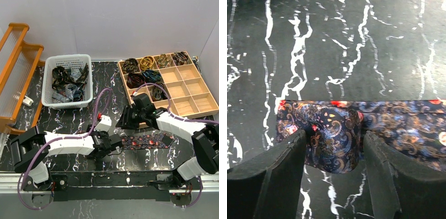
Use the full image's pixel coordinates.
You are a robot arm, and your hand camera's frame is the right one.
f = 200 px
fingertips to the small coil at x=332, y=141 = 2.0 cm.
